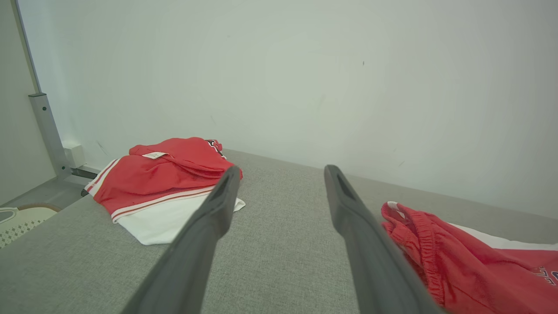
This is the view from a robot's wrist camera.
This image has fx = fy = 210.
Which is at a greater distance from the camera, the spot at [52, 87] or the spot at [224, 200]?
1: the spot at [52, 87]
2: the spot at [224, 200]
1: the spot at [52, 87]
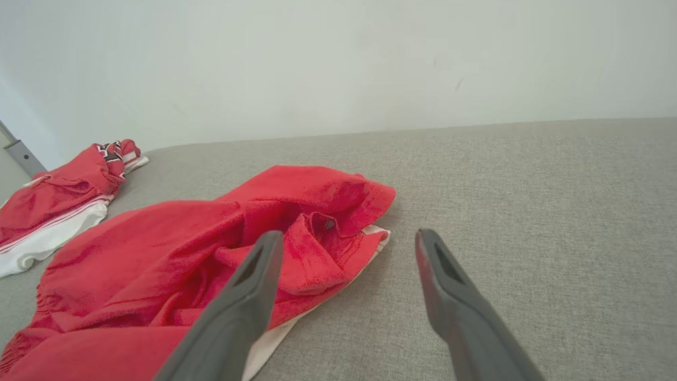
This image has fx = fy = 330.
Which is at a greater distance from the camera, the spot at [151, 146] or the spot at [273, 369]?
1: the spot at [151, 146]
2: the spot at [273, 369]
1: the spot at [151, 146]
